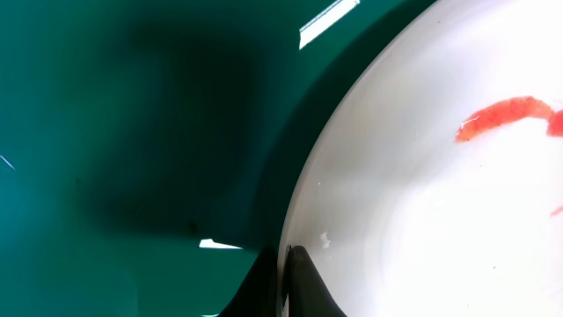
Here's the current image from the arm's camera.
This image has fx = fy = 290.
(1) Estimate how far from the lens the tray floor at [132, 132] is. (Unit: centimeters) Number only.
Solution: 8.5
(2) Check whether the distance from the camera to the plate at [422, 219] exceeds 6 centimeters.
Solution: Yes.
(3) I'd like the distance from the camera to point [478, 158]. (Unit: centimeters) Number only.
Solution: 11.7
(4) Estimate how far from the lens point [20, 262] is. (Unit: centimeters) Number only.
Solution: 9.4
